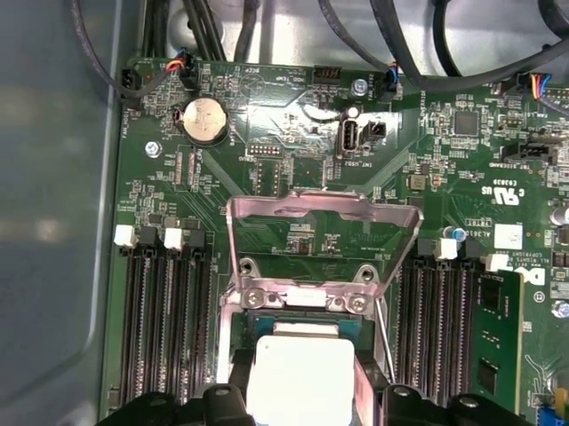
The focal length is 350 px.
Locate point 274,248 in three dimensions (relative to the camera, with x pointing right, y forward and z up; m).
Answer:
(-0.004, 0.163, -0.015)

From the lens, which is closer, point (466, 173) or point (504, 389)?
point (504, 389)

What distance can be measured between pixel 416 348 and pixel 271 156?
0.361ft

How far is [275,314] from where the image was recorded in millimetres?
156

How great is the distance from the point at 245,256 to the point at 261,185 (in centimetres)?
3.3

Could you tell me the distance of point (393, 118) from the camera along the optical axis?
0.545ft

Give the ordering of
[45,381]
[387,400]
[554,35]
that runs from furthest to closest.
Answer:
[554,35] → [45,381] → [387,400]

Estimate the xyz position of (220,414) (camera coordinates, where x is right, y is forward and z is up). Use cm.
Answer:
(-1.6, 9.0, -5.1)

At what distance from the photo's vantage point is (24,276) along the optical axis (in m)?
0.111

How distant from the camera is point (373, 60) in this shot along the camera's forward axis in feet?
0.436

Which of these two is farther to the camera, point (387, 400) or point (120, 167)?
point (120, 167)

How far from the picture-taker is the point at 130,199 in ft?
0.533

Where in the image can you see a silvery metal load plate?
(324,207)

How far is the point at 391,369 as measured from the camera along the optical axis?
0.158 metres

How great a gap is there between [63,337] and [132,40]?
13.8 cm

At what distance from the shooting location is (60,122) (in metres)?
0.125

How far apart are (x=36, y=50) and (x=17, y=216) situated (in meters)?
0.053

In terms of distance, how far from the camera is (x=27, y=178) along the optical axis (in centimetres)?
11.1
